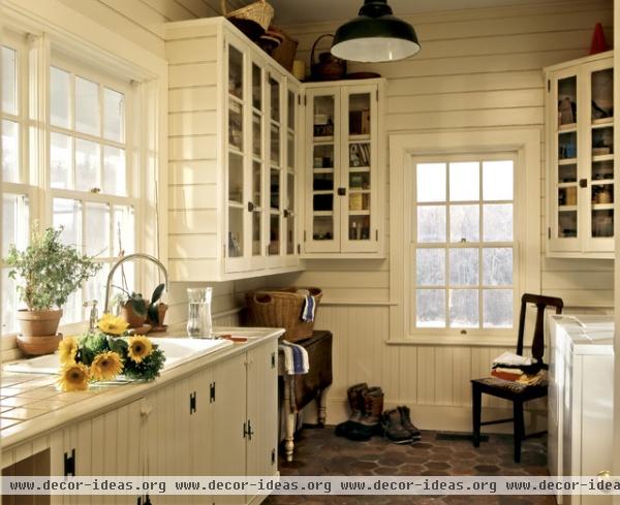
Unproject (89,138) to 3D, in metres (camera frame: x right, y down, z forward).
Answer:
(-0.99, -0.51, 2.87)

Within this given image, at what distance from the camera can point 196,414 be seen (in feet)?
8.09

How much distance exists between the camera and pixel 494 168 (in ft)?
15.9

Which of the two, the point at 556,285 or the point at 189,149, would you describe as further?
the point at 556,285

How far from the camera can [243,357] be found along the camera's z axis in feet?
9.80

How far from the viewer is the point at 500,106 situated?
15.6 feet

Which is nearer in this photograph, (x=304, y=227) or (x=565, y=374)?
(x=565, y=374)

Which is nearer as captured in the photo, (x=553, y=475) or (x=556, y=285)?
(x=553, y=475)

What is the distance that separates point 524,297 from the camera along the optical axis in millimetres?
4504

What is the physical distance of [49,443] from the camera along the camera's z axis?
157 centimetres

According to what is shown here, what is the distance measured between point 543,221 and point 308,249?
1.74m

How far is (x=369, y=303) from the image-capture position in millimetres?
4980

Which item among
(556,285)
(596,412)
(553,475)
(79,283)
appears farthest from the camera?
(556,285)

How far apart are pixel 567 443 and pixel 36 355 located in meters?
2.44

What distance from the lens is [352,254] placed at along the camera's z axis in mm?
4797

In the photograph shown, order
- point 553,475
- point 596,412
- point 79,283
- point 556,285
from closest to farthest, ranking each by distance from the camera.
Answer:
point 79,283 → point 596,412 → point 553,475 → point 556,285

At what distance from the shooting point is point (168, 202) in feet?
11.0

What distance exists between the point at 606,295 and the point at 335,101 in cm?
243

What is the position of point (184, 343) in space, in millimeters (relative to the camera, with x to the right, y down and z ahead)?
(-553, 401, 2812)

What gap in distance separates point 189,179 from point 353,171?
1806mm

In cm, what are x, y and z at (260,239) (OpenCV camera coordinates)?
(-30, -8, 393)

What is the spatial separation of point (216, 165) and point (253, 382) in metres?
1.11

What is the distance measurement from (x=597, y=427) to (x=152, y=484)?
199 centimetres
